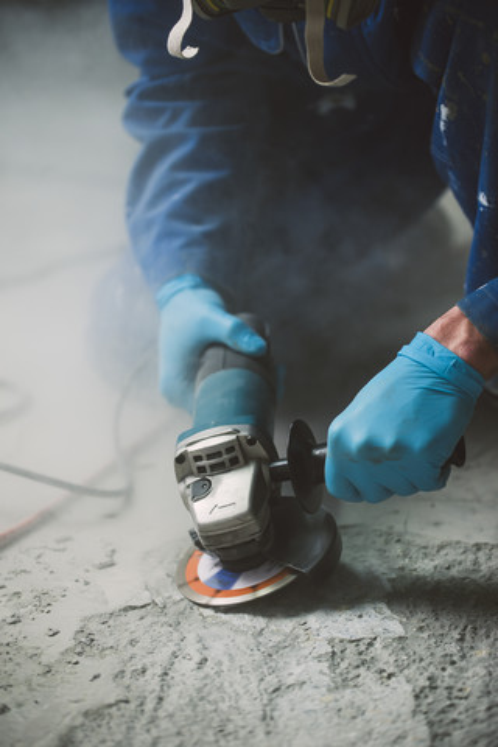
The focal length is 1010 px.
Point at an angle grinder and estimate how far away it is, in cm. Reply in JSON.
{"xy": [249, 486], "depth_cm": 80.0}
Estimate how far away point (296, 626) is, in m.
0.81
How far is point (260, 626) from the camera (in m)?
0.81
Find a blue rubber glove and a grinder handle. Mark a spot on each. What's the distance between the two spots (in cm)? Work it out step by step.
Blue rubber glove: pixel (402, 425), depth ≈ 79.0 cm
Grinder handle: pixel (448, 462), depth ≈ 79.4 cm
Offset across the image ≈ 4.7 cm
Depth offset = 79.4 − 79.0 = 0.4 cm
Straight-line distance = √(offset across the image² + depth offset²) = √(4.7² + 0.4²) = 4.7 cm
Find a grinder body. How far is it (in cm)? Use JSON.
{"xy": [231, 455], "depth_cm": 81.4}
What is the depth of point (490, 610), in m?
0.80
